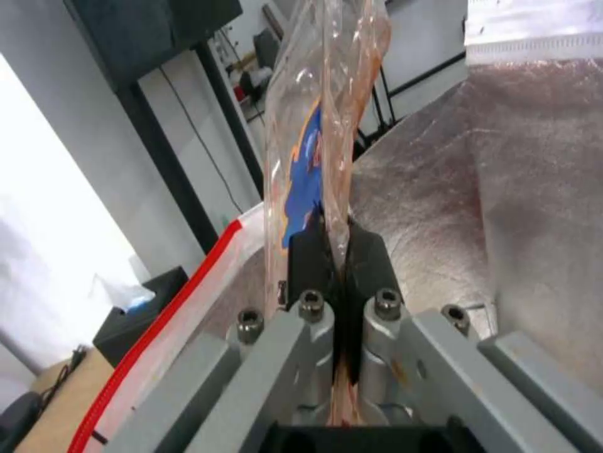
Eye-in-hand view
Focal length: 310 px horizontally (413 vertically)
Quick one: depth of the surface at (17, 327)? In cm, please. roughly 90.8 cm
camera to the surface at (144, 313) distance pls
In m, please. roughly 0.685 m
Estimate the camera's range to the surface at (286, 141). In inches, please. roughly 5.7 in
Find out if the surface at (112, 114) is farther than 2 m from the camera no
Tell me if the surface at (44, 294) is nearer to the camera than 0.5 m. no
